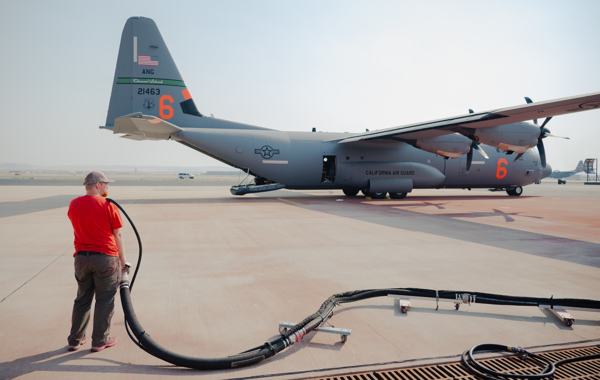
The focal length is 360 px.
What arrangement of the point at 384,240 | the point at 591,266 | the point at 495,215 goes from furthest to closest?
1. the point at 495,215
2. the point at 384,240
3. the point at 591,266

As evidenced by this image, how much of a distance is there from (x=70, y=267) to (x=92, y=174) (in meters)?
3.24

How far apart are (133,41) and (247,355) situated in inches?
704

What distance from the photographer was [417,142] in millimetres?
18109

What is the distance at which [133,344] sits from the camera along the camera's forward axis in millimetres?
3643

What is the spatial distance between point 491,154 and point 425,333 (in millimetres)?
20419

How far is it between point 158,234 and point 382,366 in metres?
7.26

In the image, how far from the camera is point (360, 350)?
11.6ft

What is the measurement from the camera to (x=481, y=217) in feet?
42.0

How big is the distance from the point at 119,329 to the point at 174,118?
15.6 metres

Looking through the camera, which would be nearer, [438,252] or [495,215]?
[438,252]

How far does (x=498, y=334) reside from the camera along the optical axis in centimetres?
392

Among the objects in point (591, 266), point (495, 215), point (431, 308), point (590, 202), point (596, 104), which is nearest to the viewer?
point (431, 308)

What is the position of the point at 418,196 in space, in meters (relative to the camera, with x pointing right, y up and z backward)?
(7.60, -0.44, -23.11)

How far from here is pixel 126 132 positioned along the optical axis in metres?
16.5

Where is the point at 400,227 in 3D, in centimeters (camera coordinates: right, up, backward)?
(292, -110, -1045)

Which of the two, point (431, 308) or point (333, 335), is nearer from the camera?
point (333, 335)

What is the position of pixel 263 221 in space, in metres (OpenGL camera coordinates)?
(-1.17, -1.01, -11.44)

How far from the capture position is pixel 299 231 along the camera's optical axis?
9.78 metres

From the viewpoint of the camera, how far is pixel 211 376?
10.2ft

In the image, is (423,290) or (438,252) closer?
(423,290)

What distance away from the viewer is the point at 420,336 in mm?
3852

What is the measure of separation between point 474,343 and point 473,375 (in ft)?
2.02
